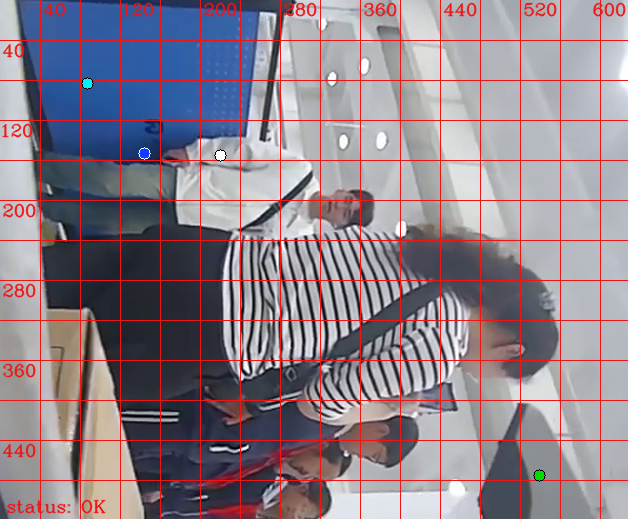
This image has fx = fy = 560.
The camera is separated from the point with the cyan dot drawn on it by 2.42 m.
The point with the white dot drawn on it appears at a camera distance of 2.71 m.
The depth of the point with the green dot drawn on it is 0.10 m.
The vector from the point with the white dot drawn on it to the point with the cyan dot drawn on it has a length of 0.64 m.
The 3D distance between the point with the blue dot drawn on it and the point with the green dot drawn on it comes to 2.82 m.
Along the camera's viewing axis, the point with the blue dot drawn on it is 2.73 m out.
